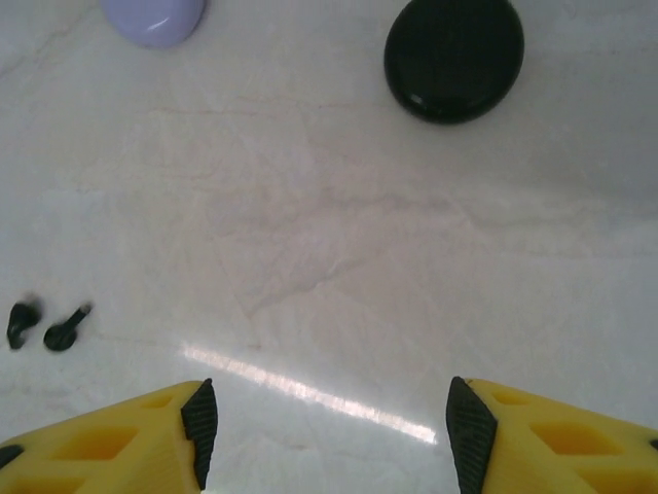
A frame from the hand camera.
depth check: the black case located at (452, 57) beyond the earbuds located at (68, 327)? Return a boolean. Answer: false
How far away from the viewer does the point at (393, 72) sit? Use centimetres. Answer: 15.2cm
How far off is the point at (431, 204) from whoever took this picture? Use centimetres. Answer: 16.9cm
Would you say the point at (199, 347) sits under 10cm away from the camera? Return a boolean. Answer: false
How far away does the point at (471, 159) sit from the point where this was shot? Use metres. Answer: 0.163m
